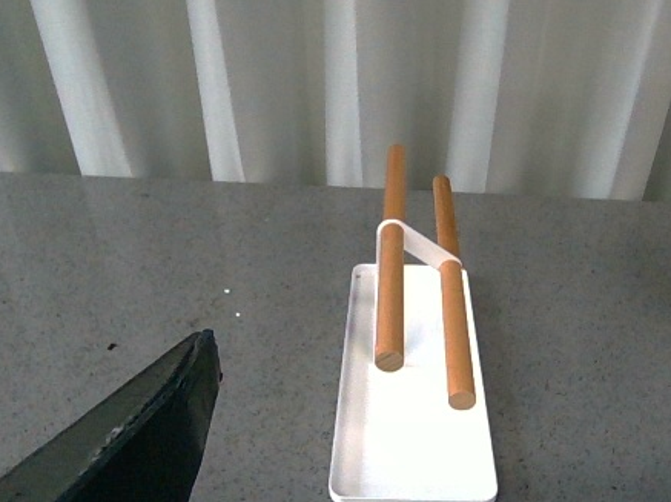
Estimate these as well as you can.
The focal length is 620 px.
What offset, measured in the gripper's frame, separates the fingertips from the white tray @ (410,450)? A rough figure will do. Answer: 0 centimetres left, 26 centimetres down, 20 centimetres forward
